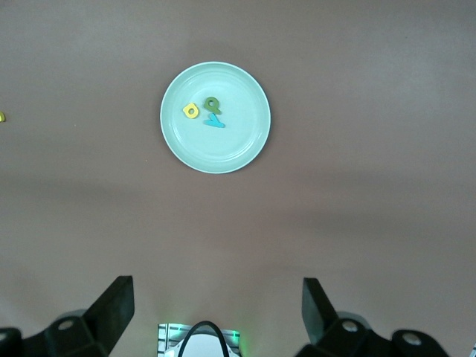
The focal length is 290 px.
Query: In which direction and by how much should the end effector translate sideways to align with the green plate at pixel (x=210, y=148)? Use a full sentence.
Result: Centering the tool tip on the green plate calls for a sideways translation of 41 mm left.
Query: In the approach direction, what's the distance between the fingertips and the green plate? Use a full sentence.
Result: In the pointing direction, the distance still to close between the jaws and the green plate is 402 mm.
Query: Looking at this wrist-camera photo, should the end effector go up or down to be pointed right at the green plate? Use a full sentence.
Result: To face the green plate head-on, the arm should shift in its camera frame up.
